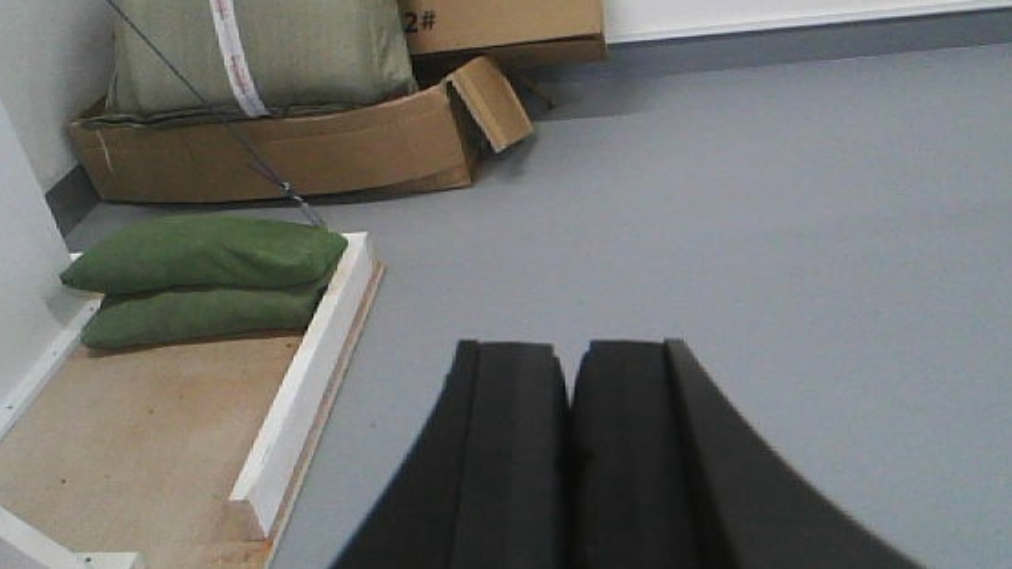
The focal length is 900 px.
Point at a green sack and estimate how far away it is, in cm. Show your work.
Pixel: (175, 250)
Endpoints: (80, 256), (346, 246)
Size in pixels = √((346 − 80)² + (256 − 246)²) = 266 px
True size ≈ 45.8 cm
Distance from the camera = focal length × true size / size in pixels = 900 × 45.8 / 266 = 155.0 cm
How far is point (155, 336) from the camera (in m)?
1.61
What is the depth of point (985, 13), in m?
2.37
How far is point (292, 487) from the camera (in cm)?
130.7
